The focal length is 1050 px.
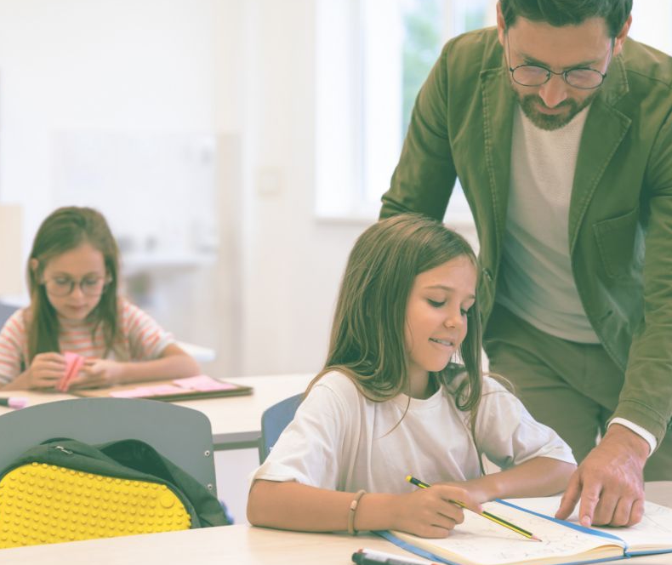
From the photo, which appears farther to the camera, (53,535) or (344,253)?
(344,253)

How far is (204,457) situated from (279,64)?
4.42m

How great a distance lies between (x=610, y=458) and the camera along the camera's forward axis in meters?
1.37

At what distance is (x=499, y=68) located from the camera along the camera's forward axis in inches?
70.2

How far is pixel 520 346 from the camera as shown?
73.9 inches

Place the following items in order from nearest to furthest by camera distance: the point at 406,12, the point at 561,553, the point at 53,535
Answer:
the point at 561,553 < the point at 53,535 < the point at 406,12

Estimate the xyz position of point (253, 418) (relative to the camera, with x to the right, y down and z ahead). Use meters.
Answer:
(-0.17, 0.28, 2.17)

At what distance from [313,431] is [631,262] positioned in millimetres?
661

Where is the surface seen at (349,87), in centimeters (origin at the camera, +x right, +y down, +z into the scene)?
(7, -107, 571)

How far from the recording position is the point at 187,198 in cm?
562

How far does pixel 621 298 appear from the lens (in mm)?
1775

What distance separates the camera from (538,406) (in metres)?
1.85

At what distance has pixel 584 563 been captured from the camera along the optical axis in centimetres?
121

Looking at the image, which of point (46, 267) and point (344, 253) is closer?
point (46, 267)

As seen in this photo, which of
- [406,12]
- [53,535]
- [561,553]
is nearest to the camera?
[561,553]

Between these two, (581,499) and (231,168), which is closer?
(581,499)

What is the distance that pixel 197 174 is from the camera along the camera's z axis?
5.66 meters

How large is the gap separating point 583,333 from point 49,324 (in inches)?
56.6

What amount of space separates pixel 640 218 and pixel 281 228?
14.0 ft

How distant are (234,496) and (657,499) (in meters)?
1.32

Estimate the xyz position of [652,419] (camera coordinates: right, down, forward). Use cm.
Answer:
(43, 19, 144)

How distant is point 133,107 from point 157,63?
0.99ft

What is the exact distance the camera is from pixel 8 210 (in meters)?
5.02
